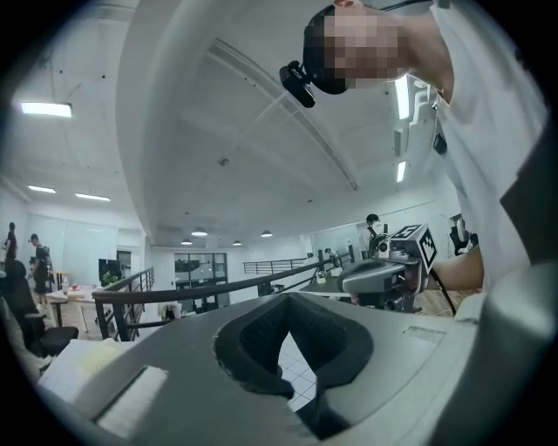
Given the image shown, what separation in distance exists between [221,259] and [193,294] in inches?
214.46

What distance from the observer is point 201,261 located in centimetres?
564.3

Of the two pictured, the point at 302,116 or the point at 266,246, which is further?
the point at 266,246

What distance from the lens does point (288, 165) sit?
3.256m

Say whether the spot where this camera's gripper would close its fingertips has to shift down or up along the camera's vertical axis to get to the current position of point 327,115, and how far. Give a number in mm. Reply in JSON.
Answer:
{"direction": "up", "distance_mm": 2055}

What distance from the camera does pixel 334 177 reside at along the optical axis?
395.4 cm

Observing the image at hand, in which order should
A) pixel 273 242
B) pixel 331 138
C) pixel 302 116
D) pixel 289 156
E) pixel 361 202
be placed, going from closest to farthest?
pixel 302 116 → pixel 331 138 → pixel 289 156 → pixel 361 202 → pixel 273 242

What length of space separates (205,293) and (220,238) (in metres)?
4.972

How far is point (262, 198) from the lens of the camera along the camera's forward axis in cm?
449.8

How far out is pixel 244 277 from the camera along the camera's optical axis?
5982 mm

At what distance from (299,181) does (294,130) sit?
5.999 ft

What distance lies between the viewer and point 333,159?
311.2 centimetres

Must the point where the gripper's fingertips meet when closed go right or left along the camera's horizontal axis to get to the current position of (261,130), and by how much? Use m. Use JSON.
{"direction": "left", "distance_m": 0.365}

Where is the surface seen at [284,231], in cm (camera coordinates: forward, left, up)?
(607.9, -16.9, -33.1)

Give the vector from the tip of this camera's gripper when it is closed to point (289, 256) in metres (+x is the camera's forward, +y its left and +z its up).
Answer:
(5.661, -0.388, -1.395)

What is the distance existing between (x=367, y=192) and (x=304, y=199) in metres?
2.568

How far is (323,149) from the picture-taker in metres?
2.714

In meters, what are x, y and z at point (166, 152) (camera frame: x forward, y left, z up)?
(1.977, 2.302, 1.445)

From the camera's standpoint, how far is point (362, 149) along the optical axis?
9.263 ft

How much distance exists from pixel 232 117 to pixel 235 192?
2.297 m

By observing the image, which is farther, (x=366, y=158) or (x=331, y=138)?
(x=366, y=158)

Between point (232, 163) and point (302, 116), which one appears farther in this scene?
point (232, 163)

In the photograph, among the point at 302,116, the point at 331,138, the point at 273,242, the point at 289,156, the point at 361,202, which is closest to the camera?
the point at 302,116

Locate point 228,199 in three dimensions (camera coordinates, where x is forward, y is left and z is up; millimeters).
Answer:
(4139, 1717, 802)

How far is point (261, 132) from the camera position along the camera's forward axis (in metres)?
2.215

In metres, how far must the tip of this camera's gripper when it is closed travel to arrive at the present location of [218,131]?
2.761

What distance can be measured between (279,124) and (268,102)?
50.8 cm
